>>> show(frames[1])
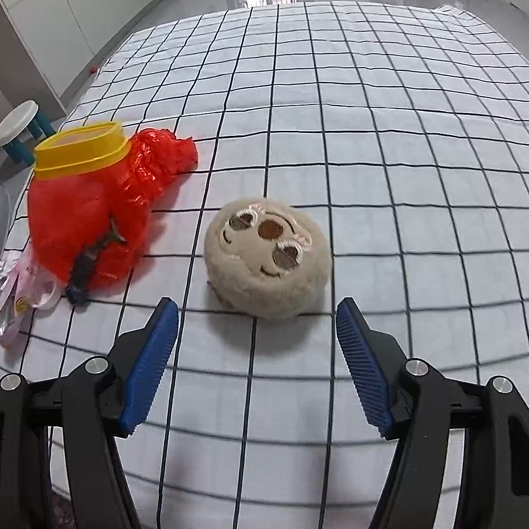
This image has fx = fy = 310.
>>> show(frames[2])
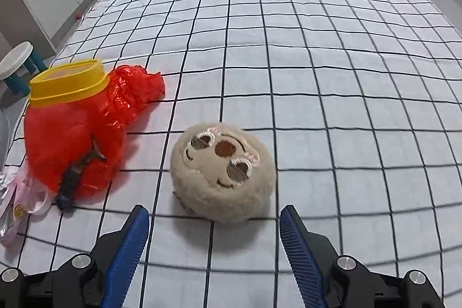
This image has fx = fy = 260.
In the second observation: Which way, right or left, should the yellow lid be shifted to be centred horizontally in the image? Right.
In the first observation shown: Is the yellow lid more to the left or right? Left.
